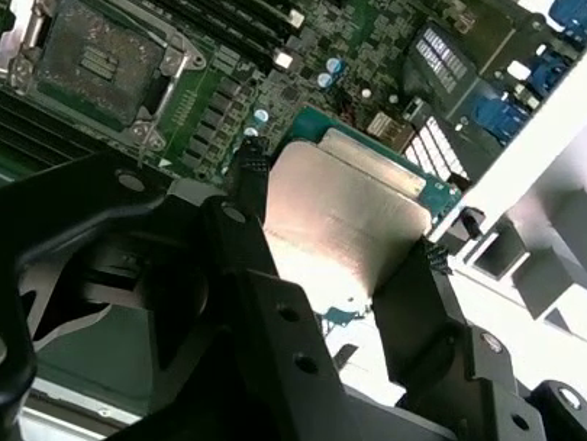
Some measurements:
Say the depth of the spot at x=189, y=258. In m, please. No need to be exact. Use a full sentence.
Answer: From the lens, the spot at x=189, y=258 is about 0.10 m away.
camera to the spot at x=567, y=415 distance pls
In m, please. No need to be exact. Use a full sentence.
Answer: The spot at x=567, y=415 is at a depth of 0.10 m.
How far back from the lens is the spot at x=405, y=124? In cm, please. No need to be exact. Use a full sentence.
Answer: Seen from the camera, the spot at x=405, y=124 lies at a depth of 32 cm.
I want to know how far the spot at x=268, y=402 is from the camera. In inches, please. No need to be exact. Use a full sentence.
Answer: The range from the camera to the spot at x=268, y=402 is 3 in.
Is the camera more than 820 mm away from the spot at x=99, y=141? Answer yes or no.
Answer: No
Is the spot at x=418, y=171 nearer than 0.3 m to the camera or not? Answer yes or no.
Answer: Yes
